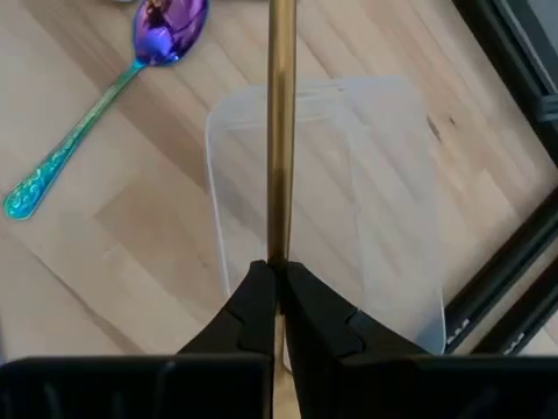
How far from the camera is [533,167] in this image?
0.384m

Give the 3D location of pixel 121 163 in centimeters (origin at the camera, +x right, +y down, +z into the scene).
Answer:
(-11.6, -3.4, 26.9)

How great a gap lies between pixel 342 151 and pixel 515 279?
0.662 ft

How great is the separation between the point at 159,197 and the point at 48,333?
12.8cm

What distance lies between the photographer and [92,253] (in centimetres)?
26.6

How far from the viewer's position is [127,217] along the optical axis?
27.2 centimetres

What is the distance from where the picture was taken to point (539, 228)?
0.370 meters

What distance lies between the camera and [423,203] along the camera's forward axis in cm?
34.9

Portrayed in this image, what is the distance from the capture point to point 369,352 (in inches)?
2.38

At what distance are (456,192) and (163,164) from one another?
10.34 inches

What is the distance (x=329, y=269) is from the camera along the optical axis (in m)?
0.324

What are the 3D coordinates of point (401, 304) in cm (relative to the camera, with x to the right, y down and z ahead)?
(10.9, 8.5, 34.8)

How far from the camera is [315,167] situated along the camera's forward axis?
1.035 feet

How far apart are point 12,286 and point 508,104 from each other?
44.9 cm

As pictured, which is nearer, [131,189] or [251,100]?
[131,189]

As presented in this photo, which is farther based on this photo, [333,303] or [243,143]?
[243,143]

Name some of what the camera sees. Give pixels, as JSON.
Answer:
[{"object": "clear tray", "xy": [366, 198]}]

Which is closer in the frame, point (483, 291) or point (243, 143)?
point (243, 143)
